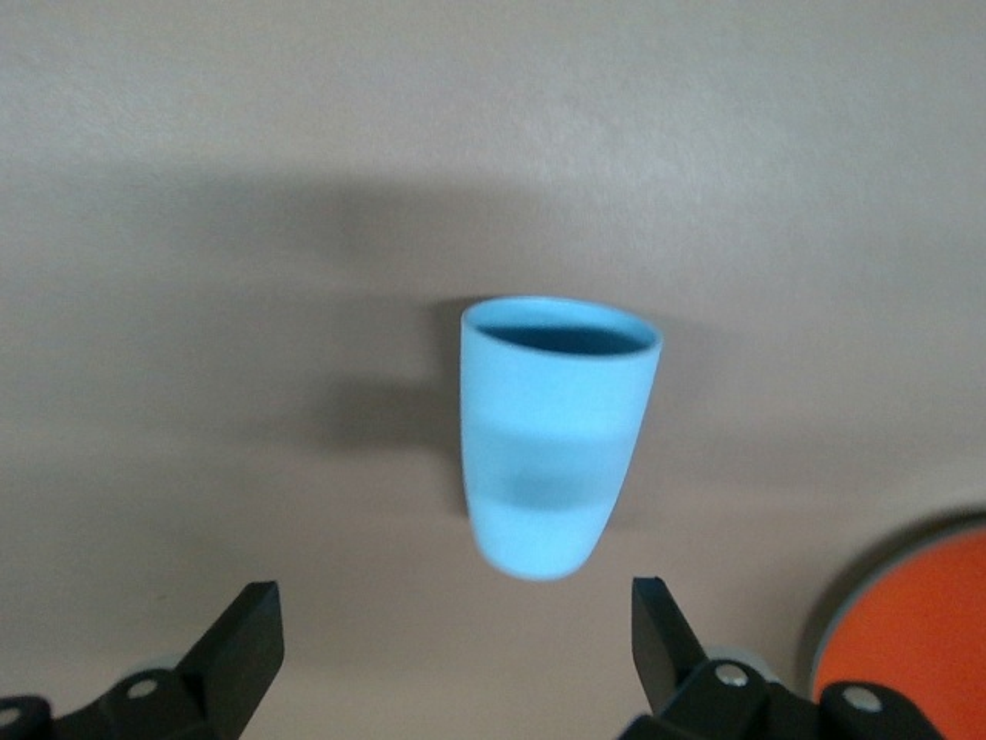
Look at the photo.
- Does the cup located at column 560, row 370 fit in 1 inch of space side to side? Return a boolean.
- false
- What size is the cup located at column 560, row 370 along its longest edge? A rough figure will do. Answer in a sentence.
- The true length of the cup located at column 560, row 370, not its pixel size, is 5 inches.
